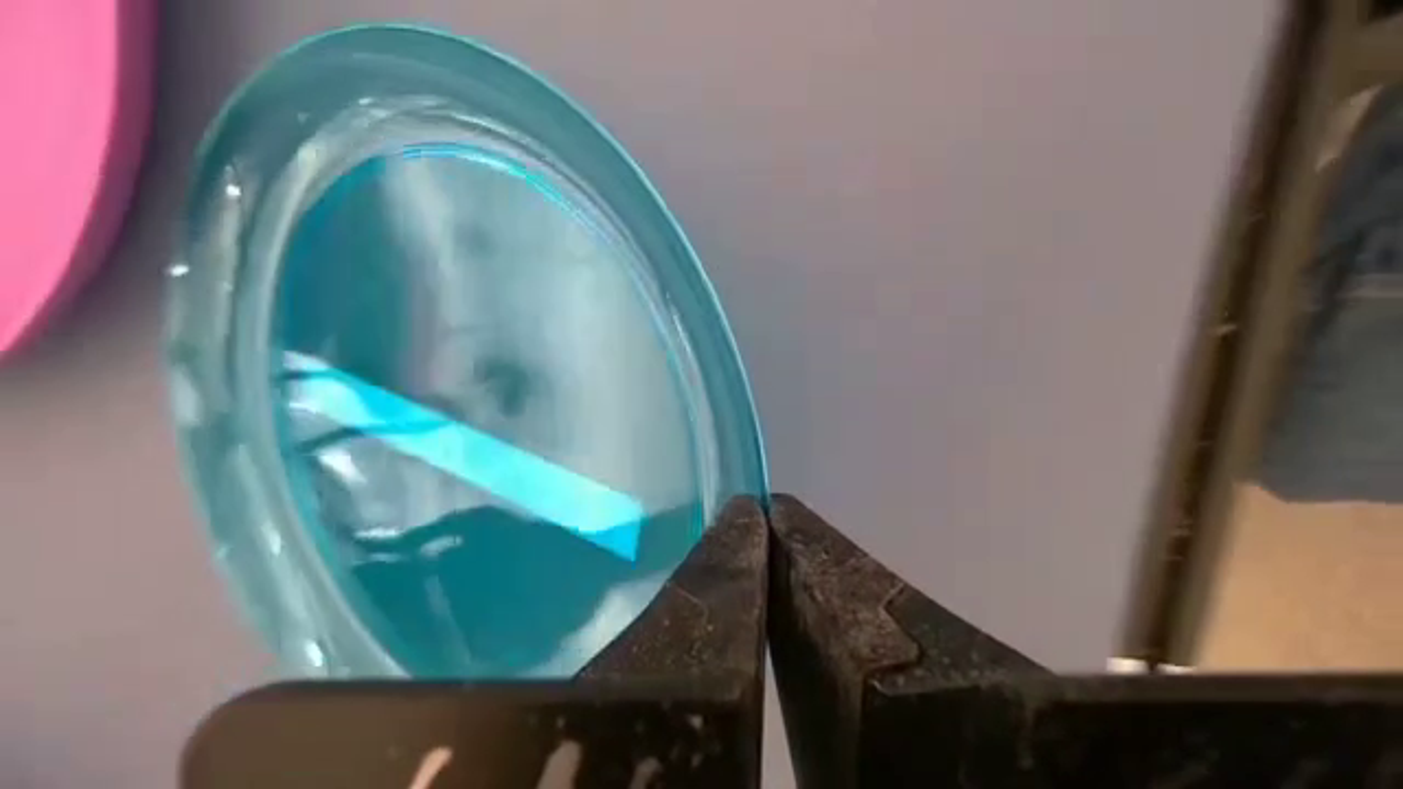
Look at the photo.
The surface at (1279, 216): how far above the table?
about 0.0 cm
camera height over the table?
about 15.9 cm
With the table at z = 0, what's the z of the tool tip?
about 5.7 cm
